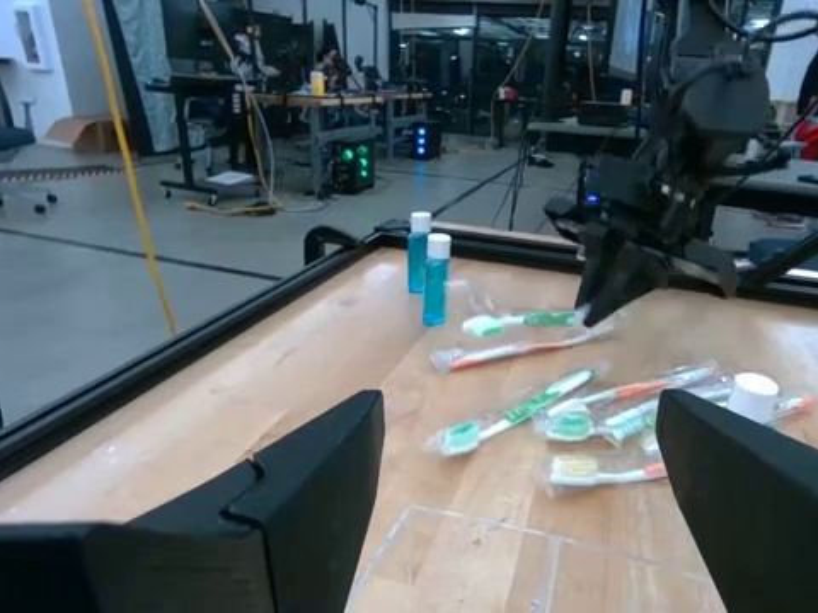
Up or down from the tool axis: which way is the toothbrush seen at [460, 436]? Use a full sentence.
For pointing at the toothbrush seen at [460, 436], the required vertical shift in the gripper's own frame is down.
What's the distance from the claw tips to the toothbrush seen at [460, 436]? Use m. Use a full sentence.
From the end effector fingertips to the toothbrush seen at [460, 436] it is 0.294m.
